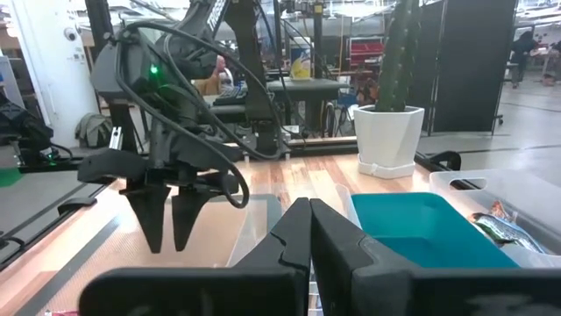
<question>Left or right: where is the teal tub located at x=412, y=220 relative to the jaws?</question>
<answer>Right</answer>
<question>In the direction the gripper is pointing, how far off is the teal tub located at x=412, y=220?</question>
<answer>About 252 mm</answer>
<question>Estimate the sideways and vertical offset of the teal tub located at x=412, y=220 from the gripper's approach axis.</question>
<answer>Right: 177 mm / down: 168 mm</answer>
